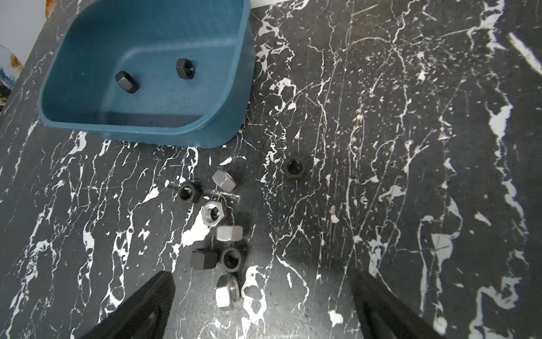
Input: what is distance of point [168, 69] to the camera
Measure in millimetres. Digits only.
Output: 270
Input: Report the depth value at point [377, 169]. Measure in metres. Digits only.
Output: 0.173
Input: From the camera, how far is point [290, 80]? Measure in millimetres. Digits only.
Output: 218
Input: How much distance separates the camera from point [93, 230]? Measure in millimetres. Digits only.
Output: 236
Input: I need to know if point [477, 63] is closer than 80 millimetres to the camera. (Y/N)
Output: N
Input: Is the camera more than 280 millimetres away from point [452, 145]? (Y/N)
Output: N
